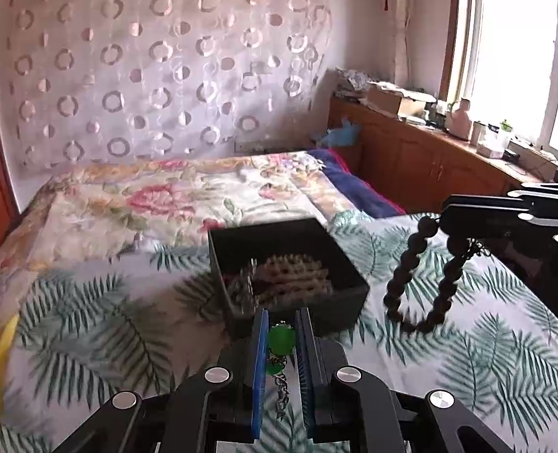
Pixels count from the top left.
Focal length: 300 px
Q: How far apart are the point at <446, 83> and the point at <431, 169> in real space, point to point? A rough figure will do.
A: about 75 cm
Q: How far apart are the point at <245, 32> and the point at <128, 317> in real space, point to point? A rough figure will do.
A: about 202 cm
Q: How far apart are the point at <248, 306> and the point at <391, 441> in real space, point to point? A rough figure will do.
A: about 23 cm
